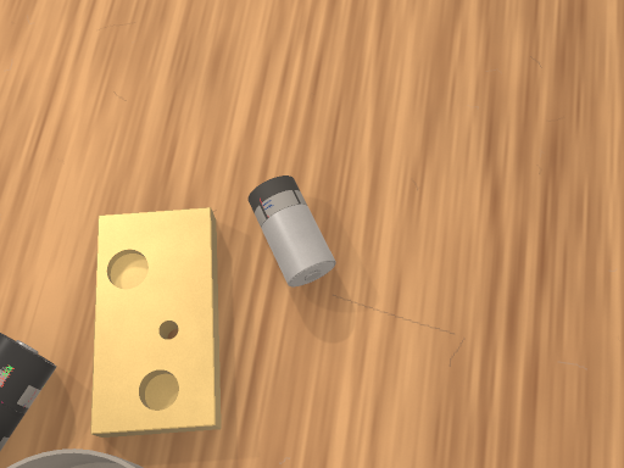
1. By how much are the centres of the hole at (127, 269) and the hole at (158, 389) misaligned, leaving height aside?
2.4 inches
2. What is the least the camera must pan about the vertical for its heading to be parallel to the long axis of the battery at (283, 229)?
21 degrees
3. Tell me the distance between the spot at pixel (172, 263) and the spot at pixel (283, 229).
2.2 inches
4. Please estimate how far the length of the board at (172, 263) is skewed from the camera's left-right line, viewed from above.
86 degrees
